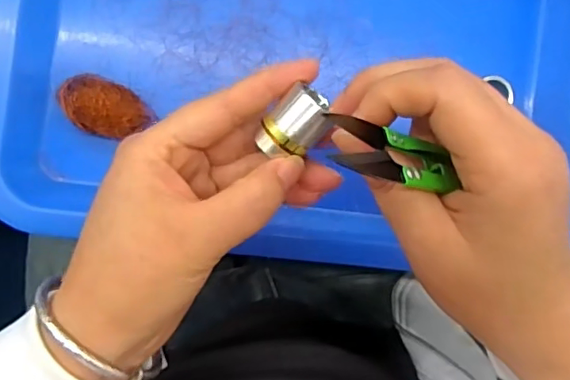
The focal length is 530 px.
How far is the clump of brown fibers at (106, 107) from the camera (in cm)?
28.9
